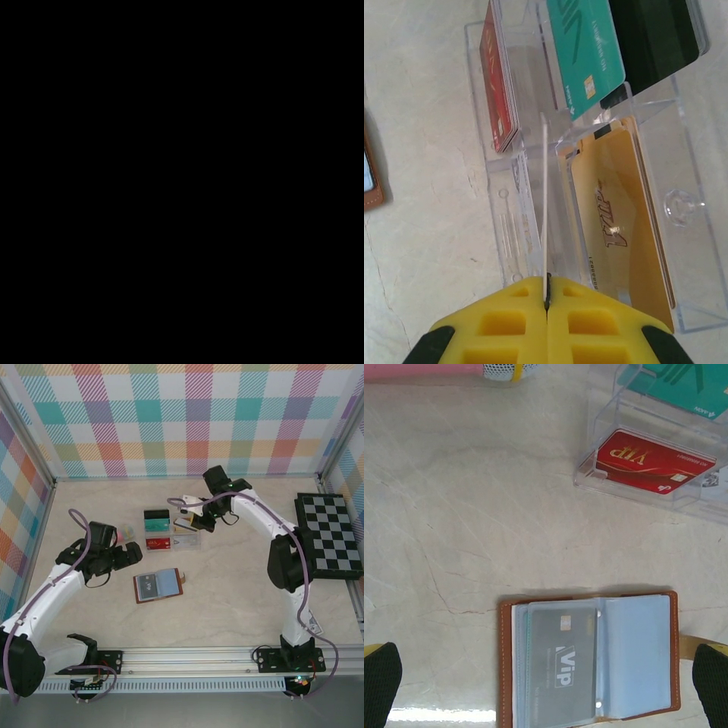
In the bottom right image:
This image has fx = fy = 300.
the grey VIP card seen at (562,657) distance from viewpoint: 9 inches
3D distance between the grey VIP card seen at (562,657) and the surface at (613,433): 6 inches
the surface at (686,381) camera depth: 8 inches
